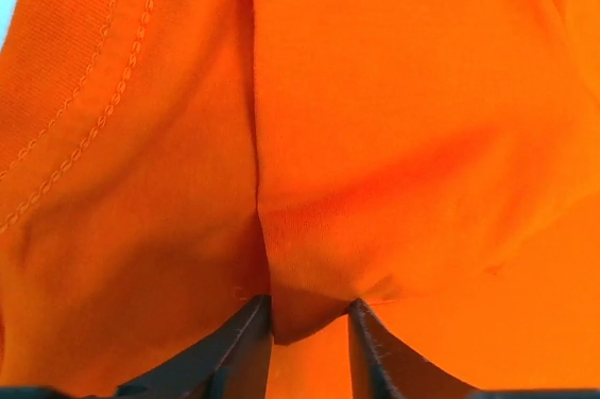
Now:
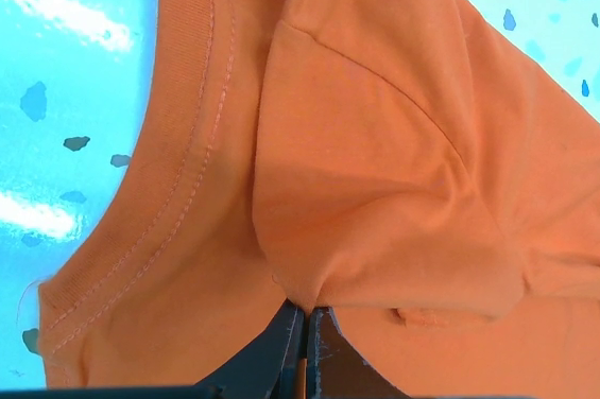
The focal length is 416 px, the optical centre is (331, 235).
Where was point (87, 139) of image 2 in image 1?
out of view
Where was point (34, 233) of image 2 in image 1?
out of view
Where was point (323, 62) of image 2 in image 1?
out of view
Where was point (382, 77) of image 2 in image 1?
out of view
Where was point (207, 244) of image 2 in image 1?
[137, 138]
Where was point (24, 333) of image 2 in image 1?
out of view
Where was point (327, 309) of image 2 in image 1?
on the gripper
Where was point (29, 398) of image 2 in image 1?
on the gripper
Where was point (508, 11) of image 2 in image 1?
out of view
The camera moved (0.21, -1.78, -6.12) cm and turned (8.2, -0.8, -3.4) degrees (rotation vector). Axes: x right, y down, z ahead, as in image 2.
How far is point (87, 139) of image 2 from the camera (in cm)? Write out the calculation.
In image 1: out of view, so can't triangulate
Depth ~ 15.7 cm
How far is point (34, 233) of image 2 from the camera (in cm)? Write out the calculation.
In image 1: out of view, so can't triangulate
Depth ~ 15.8 cm
